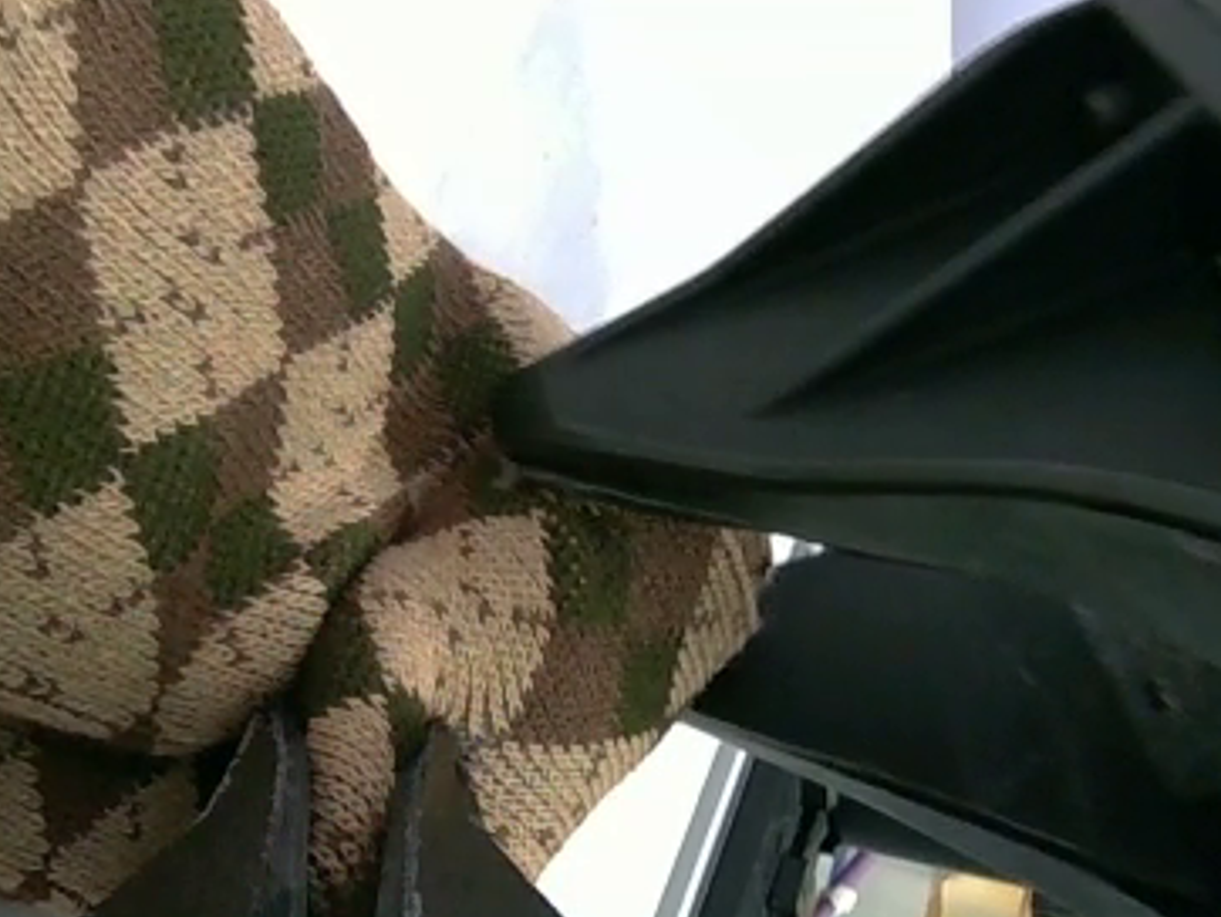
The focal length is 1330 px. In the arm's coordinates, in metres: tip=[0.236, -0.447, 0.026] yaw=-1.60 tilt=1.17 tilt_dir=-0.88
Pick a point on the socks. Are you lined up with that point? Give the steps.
Socks: at (28, 281)
Going straight down, the gripper lands at: (370, 748)
Offset right in the image ≈ -0.044 m
Offset up in the image ≈ 0.051 m
Image right, in the arm's axes = (cos(yaw), sin(yaw)) = (cos(-1.60), sin(-1.60)) = (-0.029, -1.000)
Image up, in the arm's axes = (-sin(yaw), cos(yaw)) = (1.000, -0.029)
Move = offset right × image right + offset up × image up = -0.044 × (-0.029, -1.000) + 0.051 × (1.000, -0.029) = (0.052, 0.043) m
New position = tip + move = (0.236, -0.447) + (0.052, 0.043) = (0.288, -0.404) m
Length of the move = √(0.052² + 0.043²) = 0.067 m
Lined up (within 0.02 m)? 0.067 ≥ 0.02, so no
